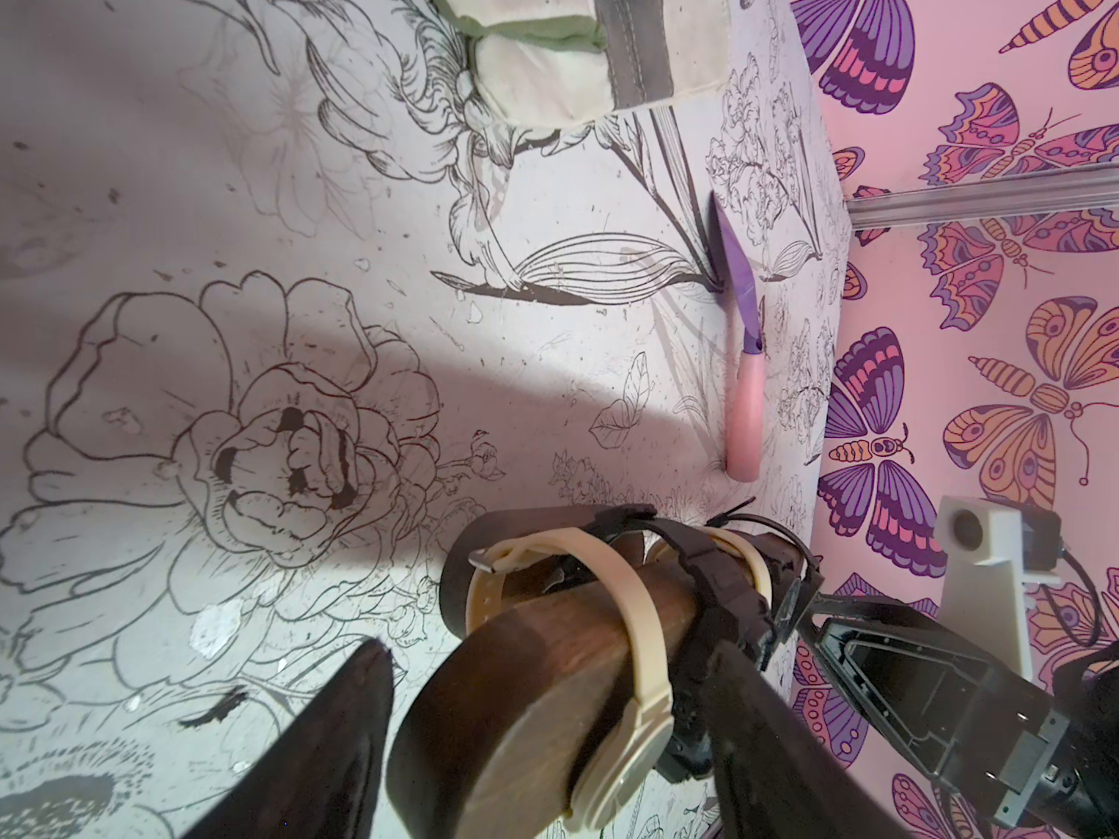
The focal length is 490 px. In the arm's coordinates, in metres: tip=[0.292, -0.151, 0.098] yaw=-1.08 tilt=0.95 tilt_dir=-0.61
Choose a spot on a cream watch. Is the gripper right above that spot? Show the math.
Cream watch: at (641, 630)
Going straight down, the gripper lands at: (553, 669)
Error right in the image ≈ 0.019 m
Error up in the image ≈ 0.001 m
Image right, in the arm's axes = (cos(yaw), sin(yaw)) = (cos(-1.08), sin(-1.08)) = (0.471, -0.882)
Image up, in the arm's axes = (-sin(yaw), cos(yaw)) = (0.882, 0.471)
Move = error right × image right + error up × image up = 0.019 × (0.471, -0.882) + 0.001 × (0.882, 0.471) = (0.010, -0.016) m
New position = tip + move = (0.292, -0.151) + (0.010, -0.016) = (0.302, -0.167) m
Distance to move = √(0.010² + (-0.016)²) = 0.019 m
Lined up (within 0.02 m)? 0.019 < 0.02, so yes
